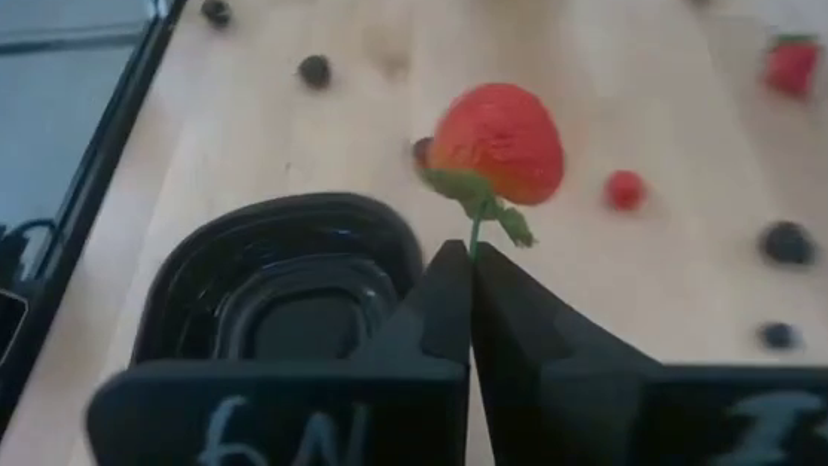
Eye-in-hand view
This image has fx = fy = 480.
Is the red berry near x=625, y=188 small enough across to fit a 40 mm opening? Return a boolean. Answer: True
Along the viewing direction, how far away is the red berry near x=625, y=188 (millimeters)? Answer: It's 299 mm away.
